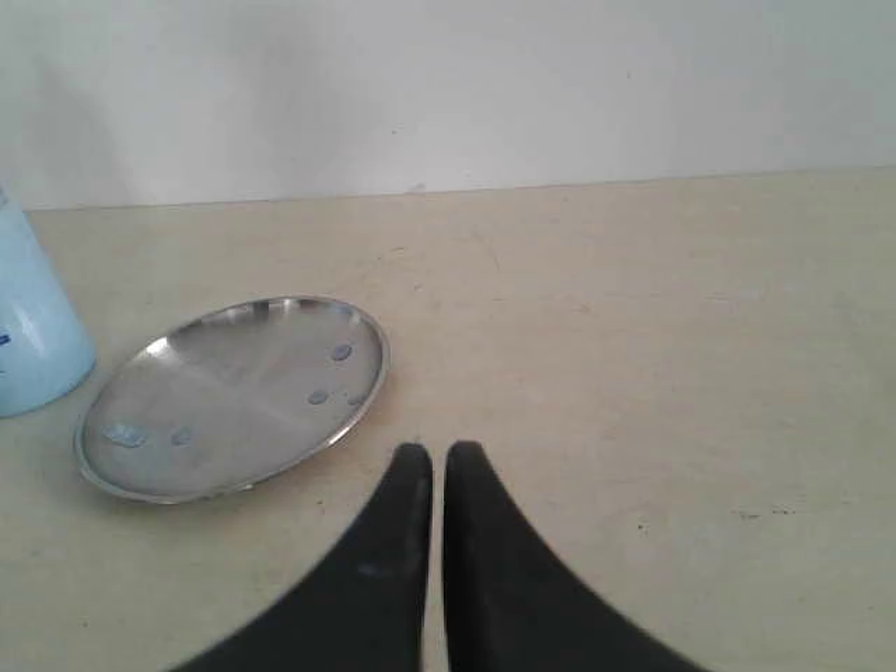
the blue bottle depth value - 48 cm
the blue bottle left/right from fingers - 27 cm to the left
